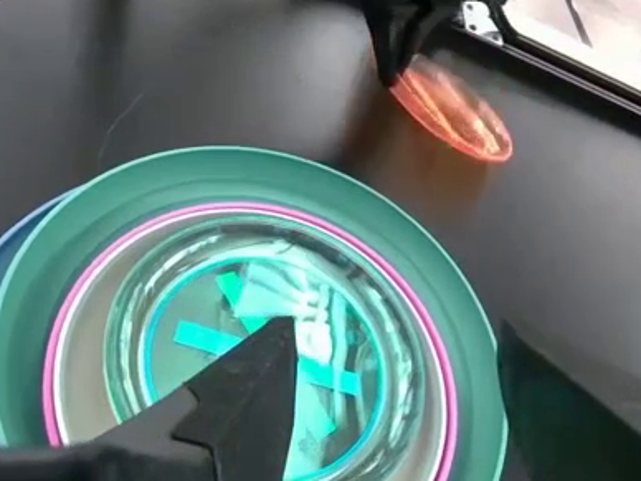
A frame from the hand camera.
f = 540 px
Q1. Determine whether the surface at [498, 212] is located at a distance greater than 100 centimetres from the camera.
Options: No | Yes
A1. No

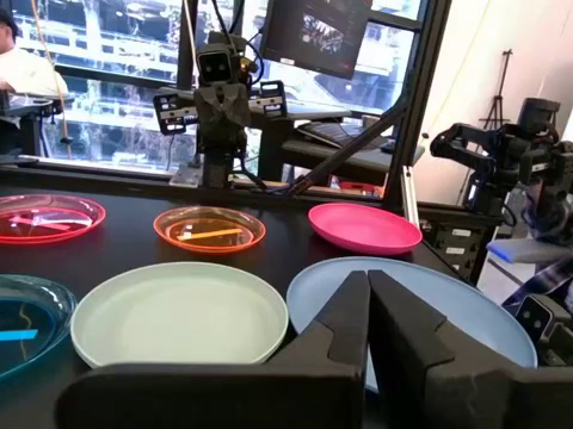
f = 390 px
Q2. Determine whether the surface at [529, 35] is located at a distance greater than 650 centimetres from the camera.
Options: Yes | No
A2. No

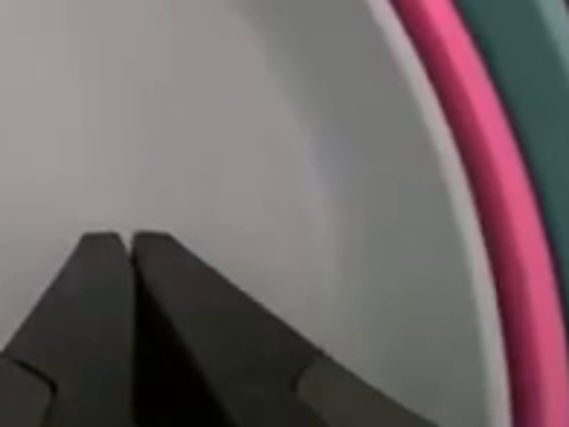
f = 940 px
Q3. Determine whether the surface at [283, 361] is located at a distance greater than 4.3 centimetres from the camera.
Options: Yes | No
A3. Yes

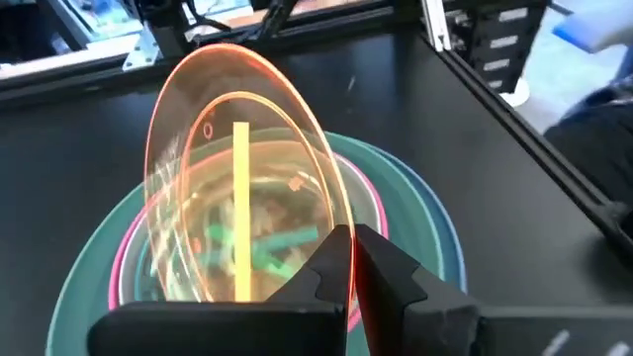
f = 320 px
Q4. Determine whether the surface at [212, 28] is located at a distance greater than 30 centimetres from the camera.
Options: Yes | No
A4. Yes

